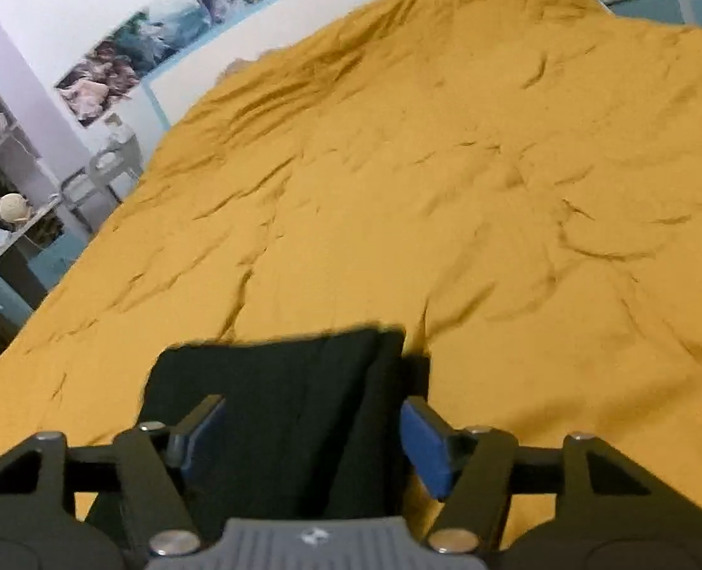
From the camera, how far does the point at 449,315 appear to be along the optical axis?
12.94 inches

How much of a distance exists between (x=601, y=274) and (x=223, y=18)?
198.6 centimetres

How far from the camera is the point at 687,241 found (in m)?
0.253

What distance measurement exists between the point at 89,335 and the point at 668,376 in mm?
818

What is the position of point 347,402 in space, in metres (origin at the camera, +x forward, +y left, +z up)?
(0.286, 0.002, -0.072)

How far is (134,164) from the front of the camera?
2.023 m

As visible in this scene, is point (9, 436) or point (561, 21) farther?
point (561, 21)

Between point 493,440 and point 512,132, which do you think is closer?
point 493,440

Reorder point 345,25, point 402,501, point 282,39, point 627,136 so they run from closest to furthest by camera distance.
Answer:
point 402,501, point 627,136, point 345,25, point 282,39

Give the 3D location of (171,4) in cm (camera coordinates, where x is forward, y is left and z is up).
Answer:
(172.6, 77.2, 125.4)

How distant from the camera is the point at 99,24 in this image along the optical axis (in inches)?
70.31

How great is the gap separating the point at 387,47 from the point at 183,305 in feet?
3.725

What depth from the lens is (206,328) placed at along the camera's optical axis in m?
0.524

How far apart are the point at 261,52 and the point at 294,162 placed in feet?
3.559

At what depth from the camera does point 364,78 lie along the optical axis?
135.9cm

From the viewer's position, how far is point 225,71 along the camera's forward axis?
1835 millimetres

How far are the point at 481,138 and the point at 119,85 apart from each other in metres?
2.053

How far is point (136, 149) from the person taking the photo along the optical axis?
209.8 centimetres

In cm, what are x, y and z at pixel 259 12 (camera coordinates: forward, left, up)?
(170.0, 35.8, 112.7)

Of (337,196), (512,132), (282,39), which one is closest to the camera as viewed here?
(512,132)

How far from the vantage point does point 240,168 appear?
4.006ft

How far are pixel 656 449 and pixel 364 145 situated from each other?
737 mm

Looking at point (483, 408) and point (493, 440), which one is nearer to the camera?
point (493, 440)
